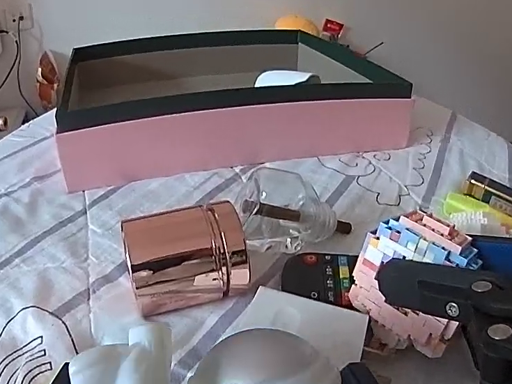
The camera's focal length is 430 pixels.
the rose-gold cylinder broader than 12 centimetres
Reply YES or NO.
NO.
